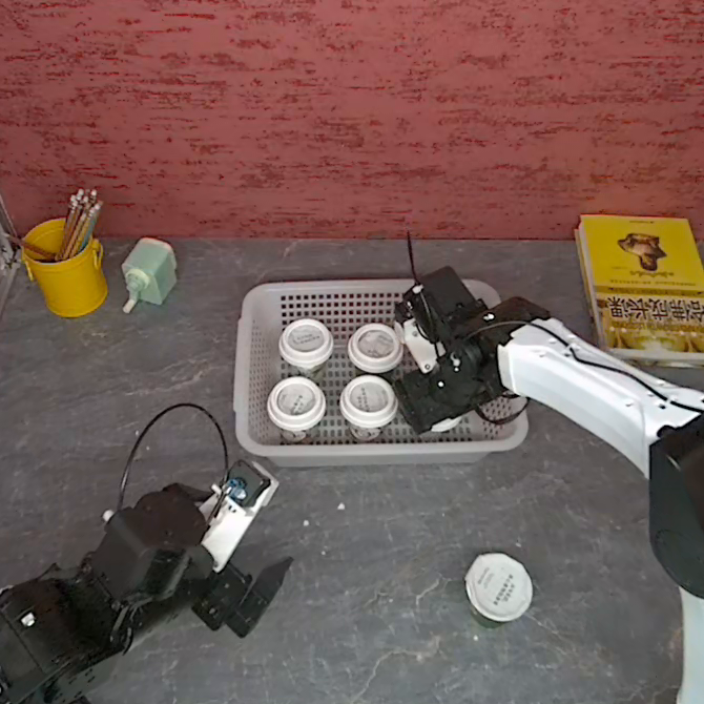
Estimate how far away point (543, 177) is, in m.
1.170
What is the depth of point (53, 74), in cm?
102.8
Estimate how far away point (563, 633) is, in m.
0.853
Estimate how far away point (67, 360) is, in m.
1.086
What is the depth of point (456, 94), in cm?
105.5
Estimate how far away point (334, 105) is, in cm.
106.4
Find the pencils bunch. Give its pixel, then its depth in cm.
(82, 212), 104.2 cm
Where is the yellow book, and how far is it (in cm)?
(647, 284), 113.4 cm
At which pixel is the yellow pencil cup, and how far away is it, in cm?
(74, 286), 110.5 cm
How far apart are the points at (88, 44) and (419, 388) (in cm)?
62.1
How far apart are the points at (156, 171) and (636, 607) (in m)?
0.880
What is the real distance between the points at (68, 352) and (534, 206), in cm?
74.8
